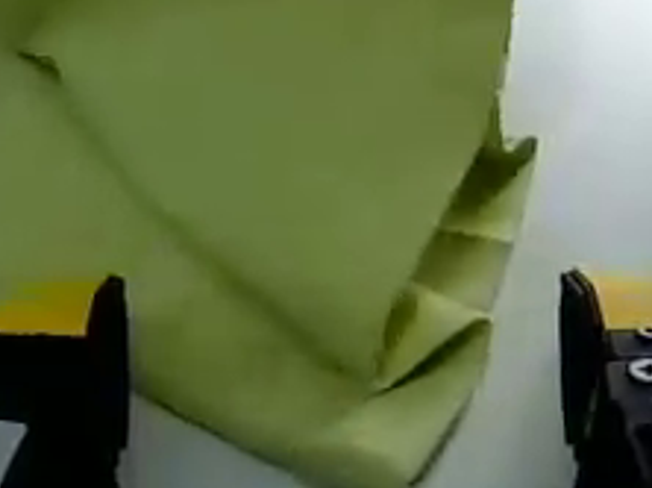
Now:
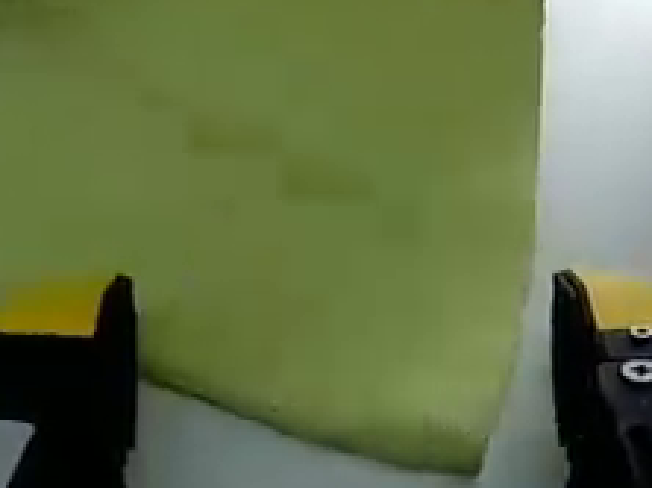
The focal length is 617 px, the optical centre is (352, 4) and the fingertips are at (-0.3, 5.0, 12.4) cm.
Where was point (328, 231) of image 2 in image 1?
[309, 248]
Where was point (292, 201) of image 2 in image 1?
[277, 217]
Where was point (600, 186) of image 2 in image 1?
[646, 206]
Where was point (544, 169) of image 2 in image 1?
[563, 187]
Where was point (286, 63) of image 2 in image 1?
[284, 81]
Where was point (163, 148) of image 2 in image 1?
[163, 156]
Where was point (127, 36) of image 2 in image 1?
[137, 50]
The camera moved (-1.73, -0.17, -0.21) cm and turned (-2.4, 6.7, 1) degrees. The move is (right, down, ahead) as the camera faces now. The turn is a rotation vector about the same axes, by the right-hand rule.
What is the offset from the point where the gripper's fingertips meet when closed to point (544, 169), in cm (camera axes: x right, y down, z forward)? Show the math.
In image 1: (563, 187)
Lens distortion: noticeable, but triangulation still works here
With the camera's turn undone = (563, 187) rotated by (2.4, -6.7, -1) degrees = (486, 151)
Shift in x = 486 − 544 = -58 px
Pixels from centre = 486 − 352 = 134 px
Depth = (focal length × move right − pixels from centre × move ahead) ÷ shift = (617 × (-1.73) − 134 × (-0.21)) ÷ (-58) = (-1067.41 − (-28.14)) ÷ (-58) = -1039.27 ÷ (-58) = 17.9 cm
Right of the camera ≈ 5.9 cm
Down from the camera ≈ 5.1 cm
Offset = (right, down, depth) − fingertips = (5.9, 5.1, 17.9) − (-0.3, 5.0, 12.4) = (6.2, 0.1, 5.5) cm
If I closed now, would that point be between the fingertips? no
